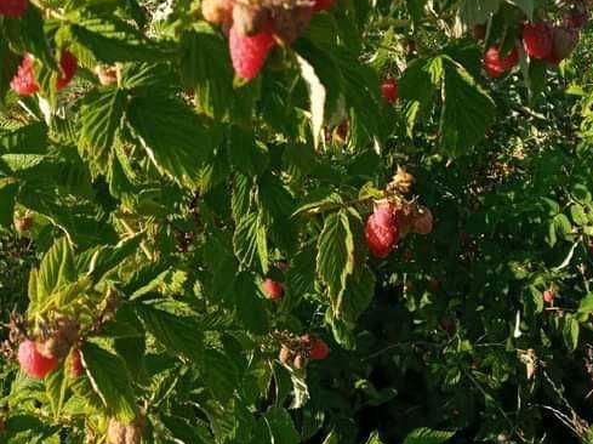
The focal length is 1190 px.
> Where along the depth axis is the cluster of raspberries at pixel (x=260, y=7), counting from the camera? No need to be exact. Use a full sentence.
Measured from the camera, the cluster of raspberries at pixel (x=260, y=7) is 0.49 m away.
